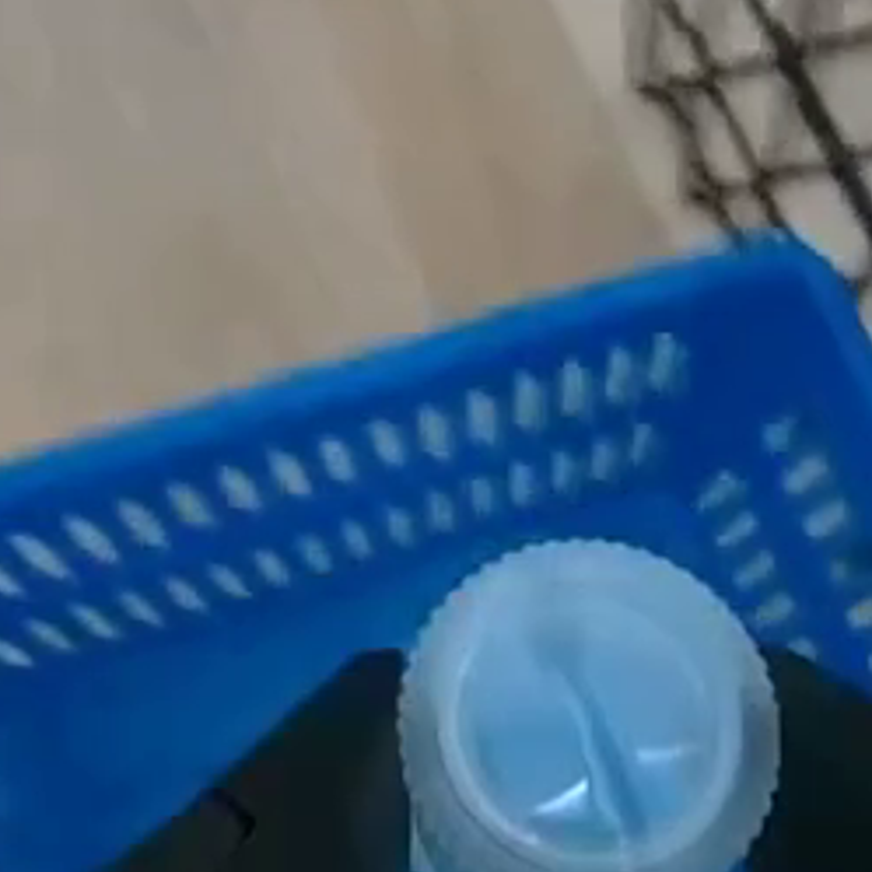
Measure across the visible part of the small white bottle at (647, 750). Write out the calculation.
Actual size ≈ 2.9 cm
Endpoints: (408, 777), (777, 736)
Size in the image = √((777 − 408)² + (777 − 736)²) = 371 px
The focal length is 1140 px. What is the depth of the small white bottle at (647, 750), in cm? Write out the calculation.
Depth = focal length × actual size / size in the image = 1140 × 2.9 / 371 = 8.9 cm
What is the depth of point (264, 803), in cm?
7.2
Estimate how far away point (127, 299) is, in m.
0.21
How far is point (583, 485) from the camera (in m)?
0.18
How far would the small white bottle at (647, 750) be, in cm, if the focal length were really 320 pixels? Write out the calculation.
Depth = focal length × actual size / size in the image = 320 × 2.9 / 371 = 2.5 cm
